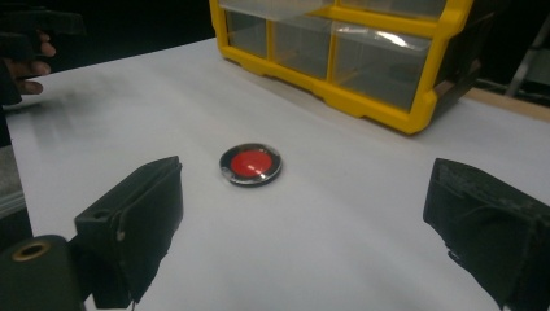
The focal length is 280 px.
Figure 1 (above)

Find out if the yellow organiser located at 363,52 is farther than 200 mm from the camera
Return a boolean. True
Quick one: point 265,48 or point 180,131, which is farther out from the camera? Point 265,48.
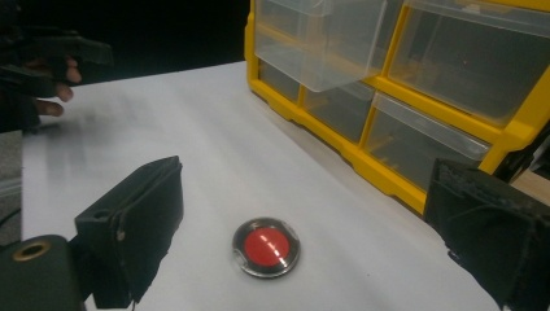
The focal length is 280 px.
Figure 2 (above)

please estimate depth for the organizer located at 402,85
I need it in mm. 282 mm.
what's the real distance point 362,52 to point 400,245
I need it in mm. 190 mm.
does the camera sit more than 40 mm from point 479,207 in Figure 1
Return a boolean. True
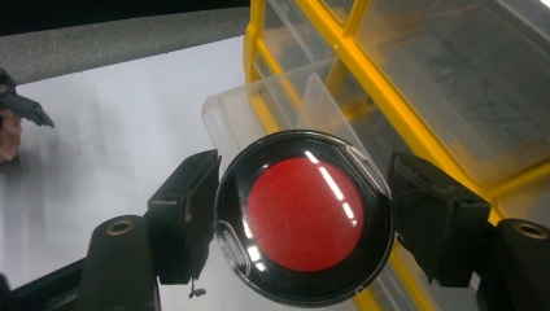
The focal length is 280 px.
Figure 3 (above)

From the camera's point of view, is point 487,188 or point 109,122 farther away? Point 109,122.
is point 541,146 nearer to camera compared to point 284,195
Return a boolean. False
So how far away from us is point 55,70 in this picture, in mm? 1078 mm.
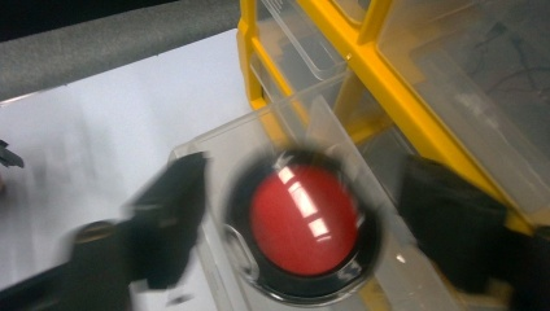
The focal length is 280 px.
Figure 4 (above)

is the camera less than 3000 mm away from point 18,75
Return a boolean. True
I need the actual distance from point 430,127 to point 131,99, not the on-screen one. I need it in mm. 364 mm.
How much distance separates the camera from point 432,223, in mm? 72 mm.
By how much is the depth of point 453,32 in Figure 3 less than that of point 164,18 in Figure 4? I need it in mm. 1042 mm.
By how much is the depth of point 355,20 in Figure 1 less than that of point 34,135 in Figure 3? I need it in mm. 51 mm.
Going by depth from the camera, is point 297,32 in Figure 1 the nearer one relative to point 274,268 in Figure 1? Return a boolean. False
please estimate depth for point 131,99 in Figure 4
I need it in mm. 370 mm.
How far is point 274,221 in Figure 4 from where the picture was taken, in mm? 81 mm.
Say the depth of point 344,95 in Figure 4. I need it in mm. 157 mm.
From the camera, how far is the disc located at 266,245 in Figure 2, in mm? 255 mm.
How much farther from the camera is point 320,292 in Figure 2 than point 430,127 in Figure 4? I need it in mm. 118 mm.
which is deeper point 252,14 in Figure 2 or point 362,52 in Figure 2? Point 252,14 in Figure 2.
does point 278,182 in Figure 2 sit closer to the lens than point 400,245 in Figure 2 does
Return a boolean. False
